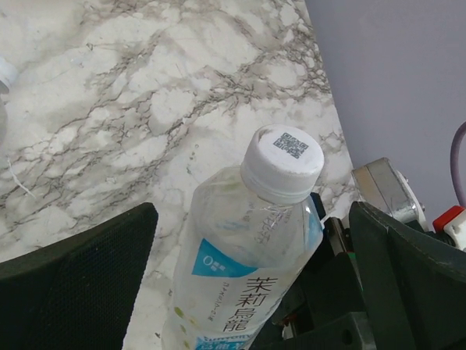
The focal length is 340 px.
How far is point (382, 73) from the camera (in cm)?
67.8
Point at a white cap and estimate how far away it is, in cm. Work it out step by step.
Pixel: (285, 160)
Edges: (264, 199), (299, 129)
Apparent size = √((299 − 264)² + (199 − 129)²) = 78 px
Actual size ≈ 3.1 cm
Depth = focal length × actual size ÷ apparent size = 340 × 3.1 ÷ 78 = 13.5 cm
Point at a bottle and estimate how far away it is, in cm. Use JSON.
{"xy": [252, 238], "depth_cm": 13.6}
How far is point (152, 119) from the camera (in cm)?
40.6
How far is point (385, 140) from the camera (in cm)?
72.7
